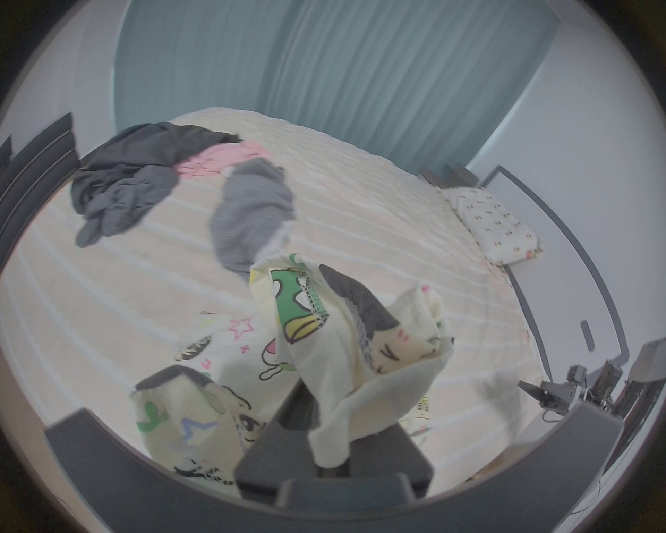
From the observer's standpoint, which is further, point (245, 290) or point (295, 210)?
point (295, 210)

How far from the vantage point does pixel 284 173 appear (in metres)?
0.452

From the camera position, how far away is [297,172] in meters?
0.505

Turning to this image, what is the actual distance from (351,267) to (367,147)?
1.324 m

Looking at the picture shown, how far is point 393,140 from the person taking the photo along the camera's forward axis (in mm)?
1188

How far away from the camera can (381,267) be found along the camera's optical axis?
38.3cm

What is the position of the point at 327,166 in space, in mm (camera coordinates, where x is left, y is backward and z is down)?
(16, -617, -375)

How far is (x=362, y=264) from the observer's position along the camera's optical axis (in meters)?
0.368

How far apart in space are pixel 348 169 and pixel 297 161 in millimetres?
231

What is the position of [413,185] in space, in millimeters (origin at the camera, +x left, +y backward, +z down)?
(-464, -917, -462)

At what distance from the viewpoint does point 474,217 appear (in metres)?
0.846

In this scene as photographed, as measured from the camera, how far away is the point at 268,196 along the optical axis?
0.270 m

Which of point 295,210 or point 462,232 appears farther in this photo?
point 462,232

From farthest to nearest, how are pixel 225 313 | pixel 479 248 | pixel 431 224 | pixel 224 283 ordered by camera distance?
pixel 479 248 → pixel 431 224 → pixel 224 283 → pixel 225 313

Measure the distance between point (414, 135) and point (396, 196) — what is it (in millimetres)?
955

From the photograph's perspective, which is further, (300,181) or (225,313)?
(300,181)

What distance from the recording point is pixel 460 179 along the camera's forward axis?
1.201 meters

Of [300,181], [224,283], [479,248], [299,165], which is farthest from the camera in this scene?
[479,248]

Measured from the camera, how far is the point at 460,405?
0.249m

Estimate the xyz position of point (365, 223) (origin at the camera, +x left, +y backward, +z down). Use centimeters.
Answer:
(-8.8, -46.7, -11.3)

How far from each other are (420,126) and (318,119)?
2.577 ft

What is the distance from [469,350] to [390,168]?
996 millimetres

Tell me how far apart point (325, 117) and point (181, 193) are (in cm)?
122.5
